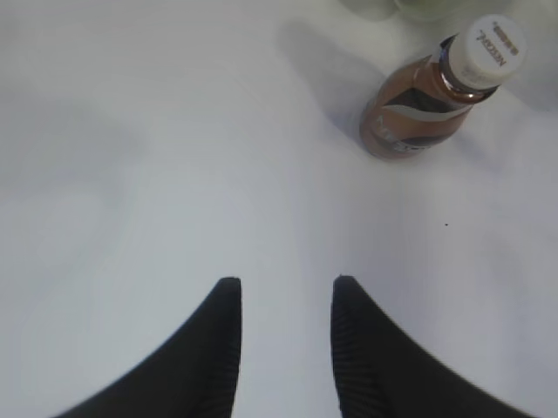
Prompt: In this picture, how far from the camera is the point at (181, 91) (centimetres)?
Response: About 36.1 cm from the camera.

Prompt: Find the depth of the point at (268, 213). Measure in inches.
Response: I'd say 14.0 in.

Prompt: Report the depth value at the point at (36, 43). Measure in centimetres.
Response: Estimated at 35.8 cm.

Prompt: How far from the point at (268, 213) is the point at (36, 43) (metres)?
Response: approx 0.239 m

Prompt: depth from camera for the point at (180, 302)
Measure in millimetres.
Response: Roughly 346 mm from the viewpoint.

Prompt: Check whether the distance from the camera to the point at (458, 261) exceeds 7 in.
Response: Yes

